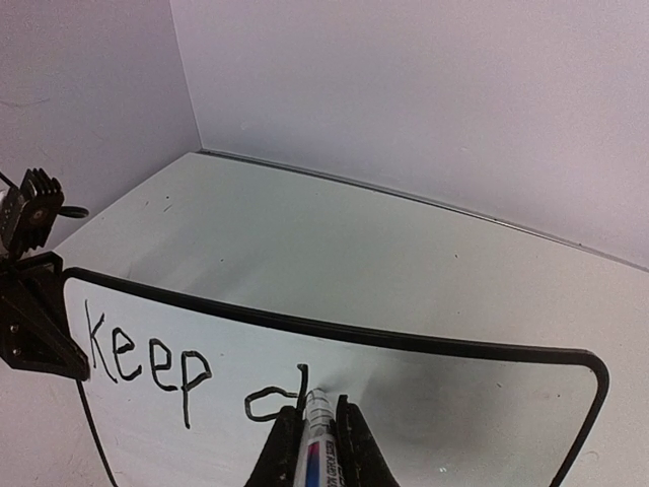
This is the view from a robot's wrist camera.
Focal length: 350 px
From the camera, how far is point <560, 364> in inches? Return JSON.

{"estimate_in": 4.3}

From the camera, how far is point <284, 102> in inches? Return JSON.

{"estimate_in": 24.4}

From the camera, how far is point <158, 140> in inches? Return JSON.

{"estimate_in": 28.0}

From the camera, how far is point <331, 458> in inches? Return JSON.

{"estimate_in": 2.7}

